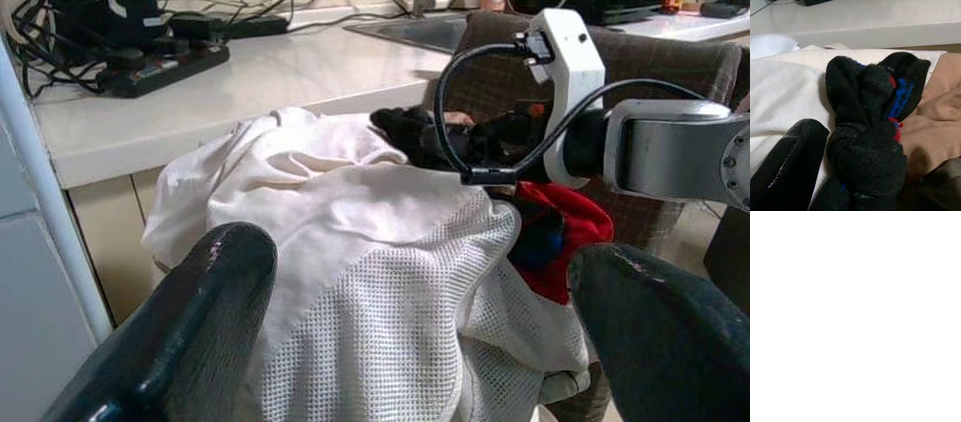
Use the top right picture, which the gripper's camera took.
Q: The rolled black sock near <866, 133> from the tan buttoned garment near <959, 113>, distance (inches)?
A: 4
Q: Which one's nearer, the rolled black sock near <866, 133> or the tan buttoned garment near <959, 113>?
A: rolled black sock
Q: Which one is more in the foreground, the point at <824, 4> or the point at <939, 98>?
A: point at <939, 98>
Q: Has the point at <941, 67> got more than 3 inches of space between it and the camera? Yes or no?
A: yes
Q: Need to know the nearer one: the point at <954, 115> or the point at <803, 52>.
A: point at <954, 115>
